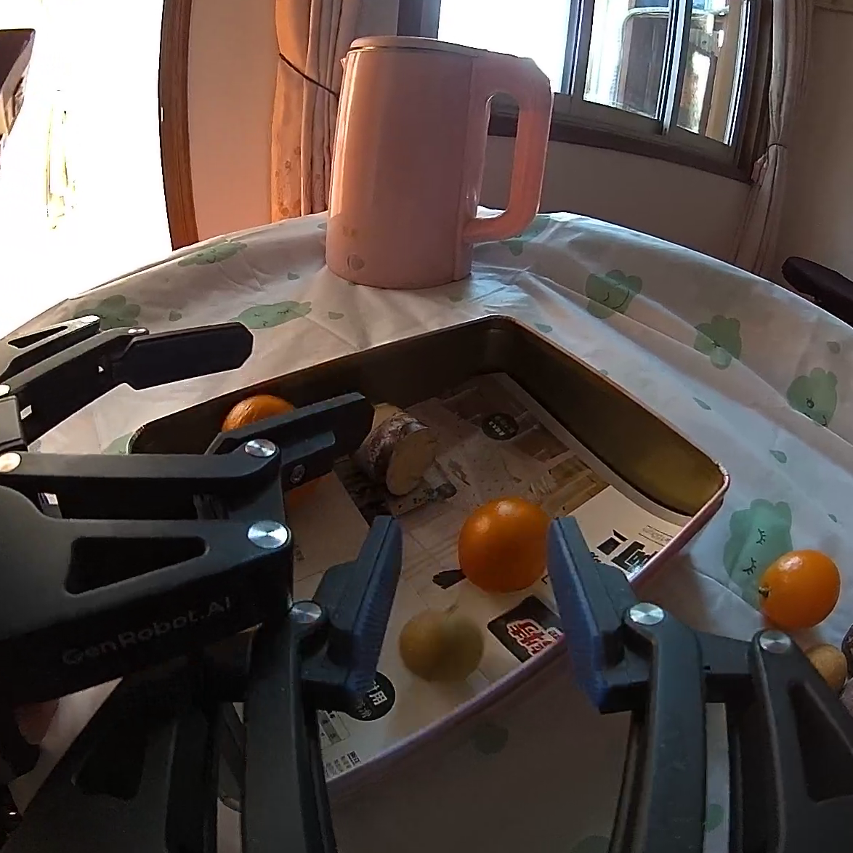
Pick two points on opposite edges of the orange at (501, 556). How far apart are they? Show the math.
Real size ≈ 3.3 cm
Endpoints: (498, 592), (506, 498)
Apparent size = sqrt((506 - 498)^2 + (592 - 498)^2) = 94 px
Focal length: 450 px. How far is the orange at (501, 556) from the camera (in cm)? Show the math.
Depth = focal length * real size / apparent size = 450 * 3.3 / 94 = 15.8 cm
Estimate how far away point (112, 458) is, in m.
0.071
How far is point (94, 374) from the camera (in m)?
0.103
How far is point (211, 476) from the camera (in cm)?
7.9
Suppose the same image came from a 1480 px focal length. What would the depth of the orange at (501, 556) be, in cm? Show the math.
Depth = focal length * real size / apparent size = 1480 * 3.3 / 94 = 52.0 cm
